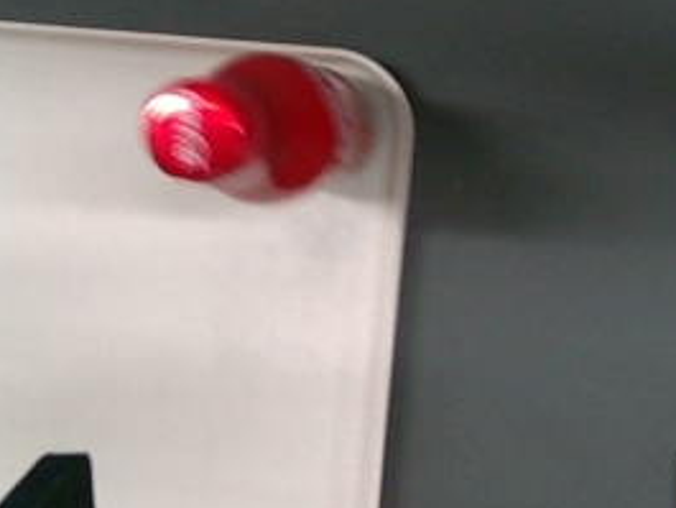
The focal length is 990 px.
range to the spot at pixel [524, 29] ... 17 inches
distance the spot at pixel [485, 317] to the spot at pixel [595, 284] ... 2 inches
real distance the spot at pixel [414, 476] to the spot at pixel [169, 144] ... 9 inches
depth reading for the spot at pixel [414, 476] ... 18 inches
